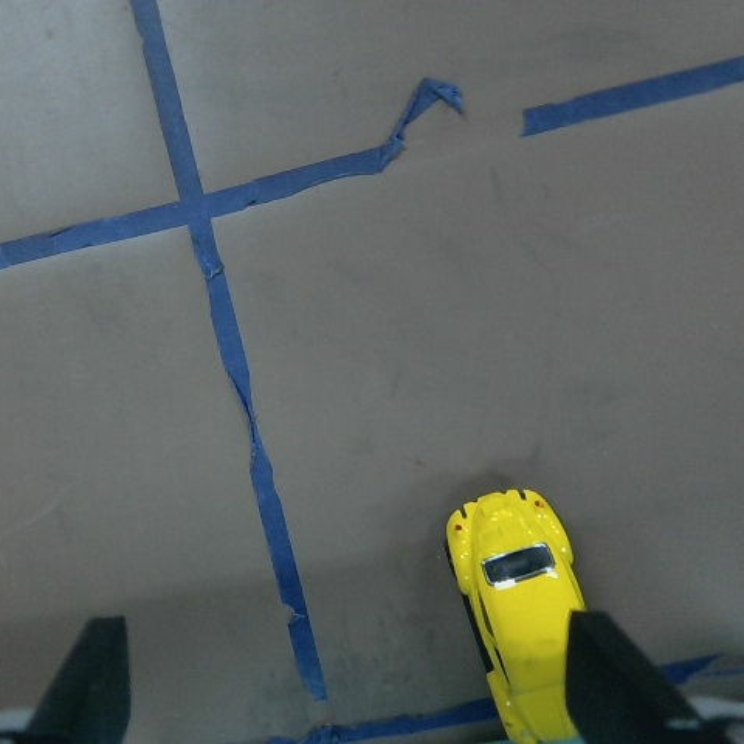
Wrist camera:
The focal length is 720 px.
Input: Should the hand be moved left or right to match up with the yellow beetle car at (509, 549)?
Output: Right.
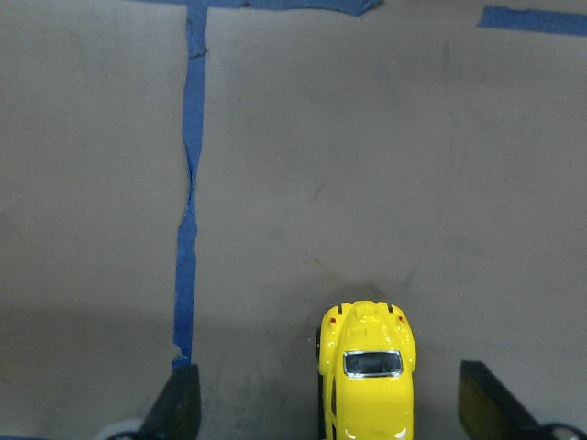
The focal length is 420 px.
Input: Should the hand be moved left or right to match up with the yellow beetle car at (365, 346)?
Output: Right.
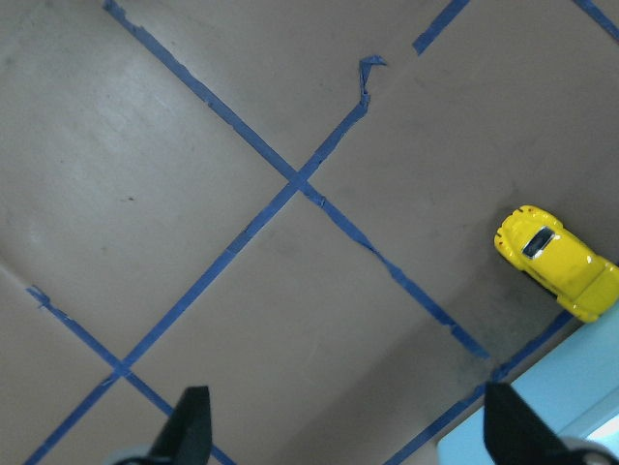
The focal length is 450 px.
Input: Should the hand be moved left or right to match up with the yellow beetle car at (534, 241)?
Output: Right.
